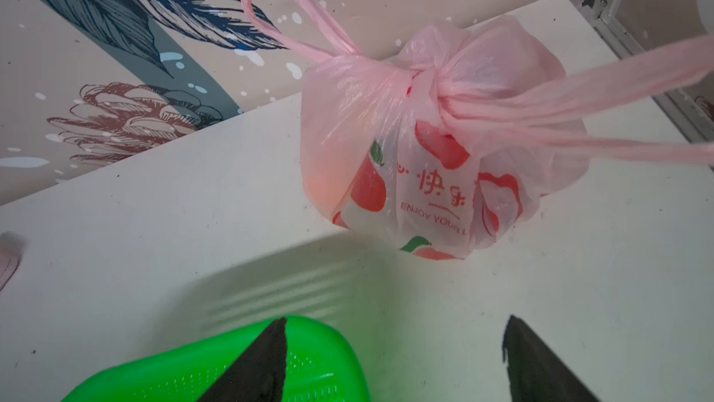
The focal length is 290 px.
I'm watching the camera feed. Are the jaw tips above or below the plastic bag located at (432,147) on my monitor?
Below.
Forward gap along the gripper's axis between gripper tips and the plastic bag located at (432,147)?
About 118 millimetres.
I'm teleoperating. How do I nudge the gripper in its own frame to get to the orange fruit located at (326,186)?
Left: 65 millimetres, then down: 53 millimetres, then forward: 180 millimetres.
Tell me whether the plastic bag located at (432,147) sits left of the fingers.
No.
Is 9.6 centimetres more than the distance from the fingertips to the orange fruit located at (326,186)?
No.
